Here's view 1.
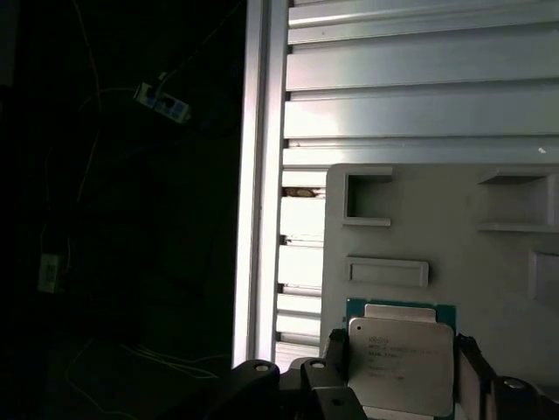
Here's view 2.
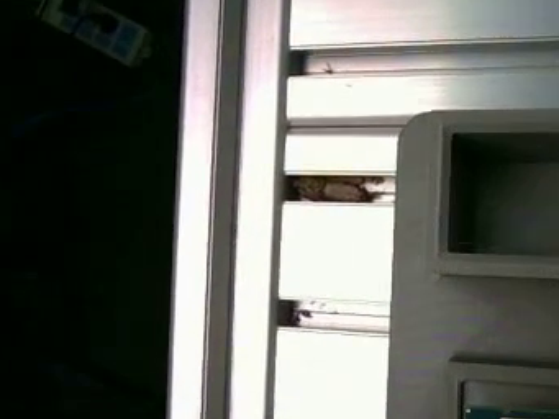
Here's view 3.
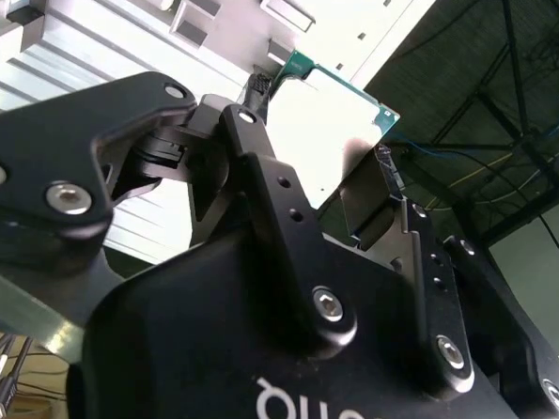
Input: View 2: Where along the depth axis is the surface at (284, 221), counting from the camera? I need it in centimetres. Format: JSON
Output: {"estimate_cm": 20.7}
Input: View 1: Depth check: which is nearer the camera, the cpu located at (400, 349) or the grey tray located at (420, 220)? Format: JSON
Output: {"estimate": "cpu"}
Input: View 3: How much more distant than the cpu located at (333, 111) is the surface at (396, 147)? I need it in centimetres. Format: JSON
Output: {"estimate_cm": 127.4}
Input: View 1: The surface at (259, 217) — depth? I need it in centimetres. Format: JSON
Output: {"estimate_cm": 28.8}
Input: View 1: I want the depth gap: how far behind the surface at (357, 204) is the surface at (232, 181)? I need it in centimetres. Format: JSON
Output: {"estimate_cm": 80.6}
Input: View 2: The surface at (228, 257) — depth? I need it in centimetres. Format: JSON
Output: {"estimate_cm": 21.6}
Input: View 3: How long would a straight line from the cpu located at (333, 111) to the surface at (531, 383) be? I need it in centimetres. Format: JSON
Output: {"estimate_cm": 10.8}
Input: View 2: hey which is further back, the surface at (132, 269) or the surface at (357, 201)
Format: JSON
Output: {"estimate": "surface at (132, 269)"}
